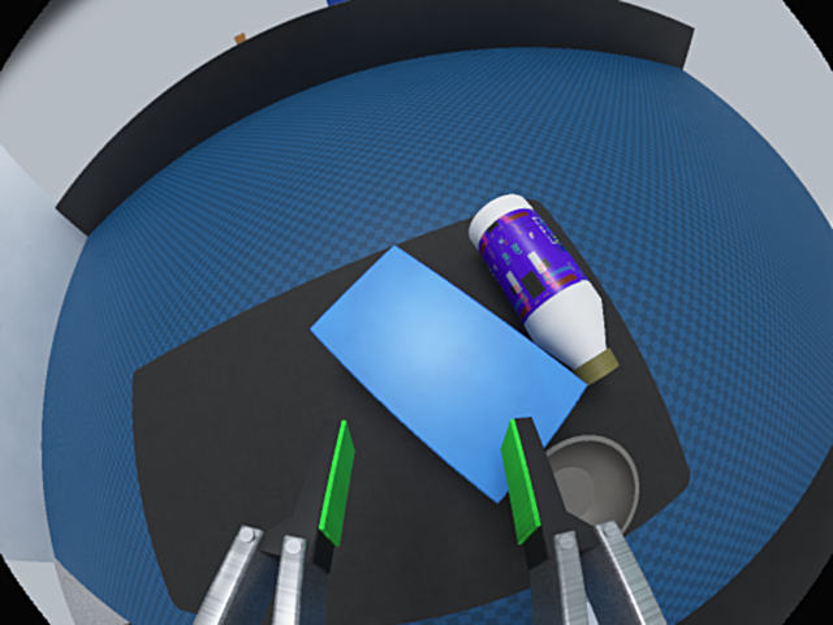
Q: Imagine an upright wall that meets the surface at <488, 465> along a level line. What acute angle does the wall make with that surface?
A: Approximately 90 degrees
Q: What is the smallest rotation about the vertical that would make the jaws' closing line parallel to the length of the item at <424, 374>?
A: Approximately 43 degrees
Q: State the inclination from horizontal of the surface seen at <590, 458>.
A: Approximately 38 degrees
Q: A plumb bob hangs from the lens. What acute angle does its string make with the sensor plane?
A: Approximately 64 degrees
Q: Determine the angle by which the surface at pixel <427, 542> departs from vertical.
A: Approximately 90 degrees
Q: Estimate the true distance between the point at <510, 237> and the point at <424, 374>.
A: Approximately 4.1 inches
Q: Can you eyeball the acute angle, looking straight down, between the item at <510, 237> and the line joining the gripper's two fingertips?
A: Approximately 68 degrees
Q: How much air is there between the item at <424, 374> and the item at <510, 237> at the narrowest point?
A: Approximately 0.3 inches
